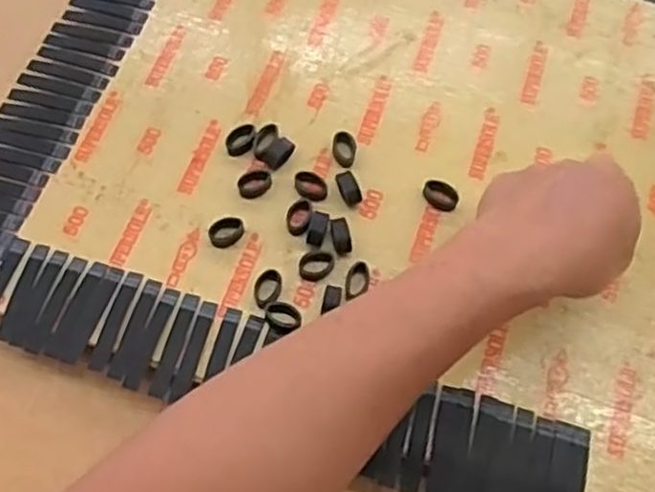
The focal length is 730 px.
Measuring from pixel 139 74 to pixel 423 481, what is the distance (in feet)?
1.006

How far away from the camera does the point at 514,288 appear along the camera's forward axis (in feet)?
1.029

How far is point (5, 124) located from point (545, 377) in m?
0.366

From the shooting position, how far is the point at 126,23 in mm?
493

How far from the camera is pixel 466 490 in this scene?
1.249 feet

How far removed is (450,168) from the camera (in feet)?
1.480

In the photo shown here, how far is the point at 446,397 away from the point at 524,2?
28.3 cm

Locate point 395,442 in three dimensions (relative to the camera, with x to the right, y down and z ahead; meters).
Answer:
(0.034, 0.100, 0.385)

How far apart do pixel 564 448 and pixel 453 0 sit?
30.0cm

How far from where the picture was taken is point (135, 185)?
1.461ft

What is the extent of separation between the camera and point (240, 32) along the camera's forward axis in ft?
1.614

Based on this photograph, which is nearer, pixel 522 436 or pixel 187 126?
pixel 522 436

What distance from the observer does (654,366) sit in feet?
1.354

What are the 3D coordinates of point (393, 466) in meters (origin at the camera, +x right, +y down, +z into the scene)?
(0.033, 0.111, 0.381)

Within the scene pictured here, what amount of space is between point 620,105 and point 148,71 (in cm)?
31.0

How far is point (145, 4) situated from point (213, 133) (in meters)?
0.120

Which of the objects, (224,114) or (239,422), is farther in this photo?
(224,114)

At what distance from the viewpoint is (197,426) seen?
0.264m

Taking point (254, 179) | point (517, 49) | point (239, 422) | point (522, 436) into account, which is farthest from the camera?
point (517, 49)

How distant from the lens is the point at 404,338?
29.4 centimetres

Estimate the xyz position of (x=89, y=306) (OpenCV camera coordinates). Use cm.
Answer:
(-13.5, 3.3, 41.2)

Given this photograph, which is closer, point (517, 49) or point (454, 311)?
point (454, 311)

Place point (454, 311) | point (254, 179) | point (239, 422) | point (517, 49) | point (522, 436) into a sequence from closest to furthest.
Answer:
point (239, 422) → point (454, 311) → point (522, 436) → point (254, 179) → point (517, 49)
